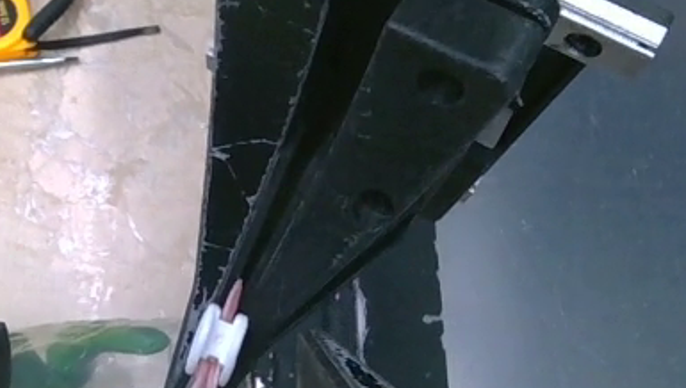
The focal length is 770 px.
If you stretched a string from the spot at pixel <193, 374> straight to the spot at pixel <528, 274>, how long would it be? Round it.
The distance separating the spot at pixel <193, 374> and the spot at pixel <528, 274> is roughly 14 inches.
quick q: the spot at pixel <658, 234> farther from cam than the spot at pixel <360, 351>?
yes
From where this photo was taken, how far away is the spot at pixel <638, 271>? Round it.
The camera is separated from the spot at pixel <638, 271> by 20 inches.
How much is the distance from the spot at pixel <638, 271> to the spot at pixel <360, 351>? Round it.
The spot at pixel <360, 351> lies at a distance from the spot at pixel <638, 271> of about 7 inches.
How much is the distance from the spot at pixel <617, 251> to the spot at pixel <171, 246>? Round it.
The actual distance between the spot at pixel <617, 251> and the spot at pixel <171, 246> is close to 11 inches.
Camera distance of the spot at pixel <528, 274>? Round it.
Along the camera's viewing axis, the spot at pixel <528, 274> is 20 inches out.
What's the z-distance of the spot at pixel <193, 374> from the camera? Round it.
From where the picture was taken, the spot at pixel <193, 374> is about 7 inches away.
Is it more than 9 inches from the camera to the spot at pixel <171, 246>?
yes
